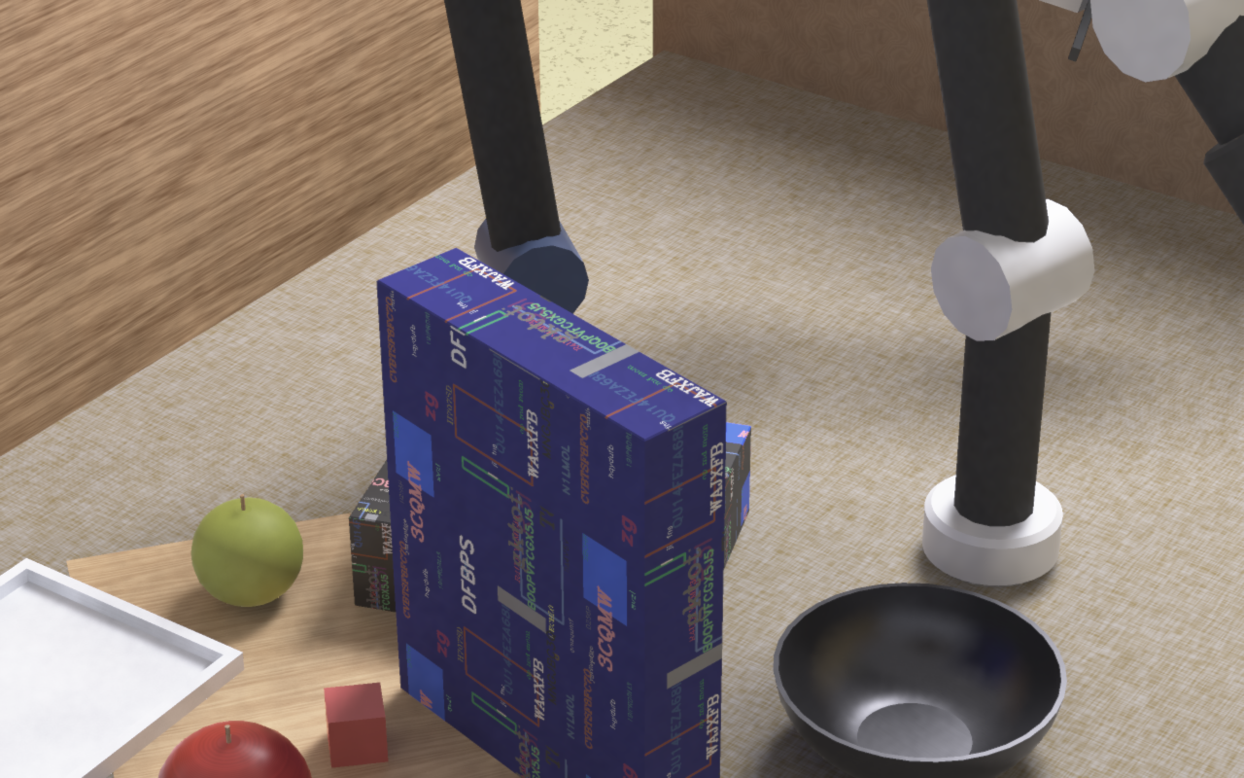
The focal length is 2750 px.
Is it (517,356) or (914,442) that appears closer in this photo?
(517,356)

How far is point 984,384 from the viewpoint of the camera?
1.61m

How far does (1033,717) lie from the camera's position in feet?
4.99

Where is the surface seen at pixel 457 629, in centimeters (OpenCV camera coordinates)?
(-9.1, 13.2, 150.9)

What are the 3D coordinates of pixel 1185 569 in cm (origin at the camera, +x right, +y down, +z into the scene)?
(34.5, 11.0, 168.1)

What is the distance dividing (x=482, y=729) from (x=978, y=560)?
330 millimetres

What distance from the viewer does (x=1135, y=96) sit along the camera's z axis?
81.83 inches

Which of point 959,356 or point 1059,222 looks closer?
point 1059,222

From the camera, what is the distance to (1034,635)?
1.54 meters

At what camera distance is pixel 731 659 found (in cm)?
160.6

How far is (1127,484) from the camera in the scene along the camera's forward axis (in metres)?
1.76

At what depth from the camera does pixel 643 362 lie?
136.9cm

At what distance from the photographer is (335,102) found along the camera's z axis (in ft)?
7.28

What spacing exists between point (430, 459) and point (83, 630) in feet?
0.95

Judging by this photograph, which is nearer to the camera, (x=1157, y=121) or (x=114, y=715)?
(x=114, y=715)

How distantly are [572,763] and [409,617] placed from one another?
14.1cm

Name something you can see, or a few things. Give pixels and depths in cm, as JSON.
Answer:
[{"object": "cube", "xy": [356, 724], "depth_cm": 151.0}]

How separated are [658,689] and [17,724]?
1.298ft
